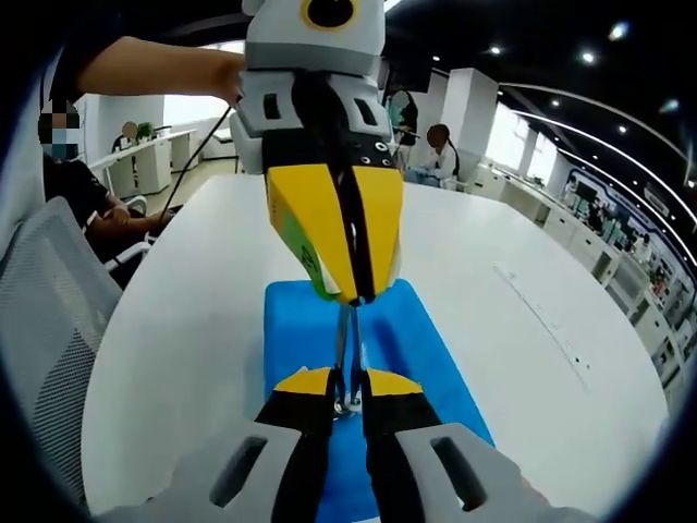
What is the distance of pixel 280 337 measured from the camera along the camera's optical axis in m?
0.185

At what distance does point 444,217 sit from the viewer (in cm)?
50.7

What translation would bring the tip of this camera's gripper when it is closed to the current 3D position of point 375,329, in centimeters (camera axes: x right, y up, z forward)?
(1.9, 0.1, 8.6)

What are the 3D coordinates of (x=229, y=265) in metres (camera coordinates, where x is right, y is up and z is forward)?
(-0.150, 0.001, 0.257)

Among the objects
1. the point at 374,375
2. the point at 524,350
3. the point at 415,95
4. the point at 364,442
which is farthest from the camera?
the point at 415,95

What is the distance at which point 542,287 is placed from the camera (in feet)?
1.101

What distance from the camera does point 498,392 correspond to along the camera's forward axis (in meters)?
0.165

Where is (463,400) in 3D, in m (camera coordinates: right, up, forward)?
(0.072, -0.086, 0.116)

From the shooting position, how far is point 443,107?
10.814 feet

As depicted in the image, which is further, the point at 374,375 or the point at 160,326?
the point at 160,326

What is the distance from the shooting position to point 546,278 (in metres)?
0.368

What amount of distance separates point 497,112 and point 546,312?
17.195 ft

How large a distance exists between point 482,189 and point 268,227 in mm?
3229

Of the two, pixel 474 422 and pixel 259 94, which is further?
pixel 474 422

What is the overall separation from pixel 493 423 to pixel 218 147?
4.699m

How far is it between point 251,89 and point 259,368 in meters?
0.191

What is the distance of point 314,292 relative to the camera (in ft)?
0.595

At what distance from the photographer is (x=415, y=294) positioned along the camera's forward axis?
0.605ft

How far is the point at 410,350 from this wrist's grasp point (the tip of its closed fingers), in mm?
69

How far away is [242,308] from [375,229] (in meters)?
0.184

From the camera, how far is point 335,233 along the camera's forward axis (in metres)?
0.074

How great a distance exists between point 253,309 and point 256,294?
0.071 feet

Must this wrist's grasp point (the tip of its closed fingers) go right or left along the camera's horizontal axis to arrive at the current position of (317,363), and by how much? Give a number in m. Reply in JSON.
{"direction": "left", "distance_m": 0.031}

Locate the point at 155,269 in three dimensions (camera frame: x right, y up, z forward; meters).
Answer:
(-0.256, -0.005, 0.221)

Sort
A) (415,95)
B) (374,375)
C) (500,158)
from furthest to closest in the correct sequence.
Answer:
(500,158)
(415,95)
(374,375)

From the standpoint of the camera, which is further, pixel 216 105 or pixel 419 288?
pixel 216 105

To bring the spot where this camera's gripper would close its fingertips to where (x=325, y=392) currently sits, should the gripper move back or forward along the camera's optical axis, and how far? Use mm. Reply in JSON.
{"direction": "back", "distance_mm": 44}
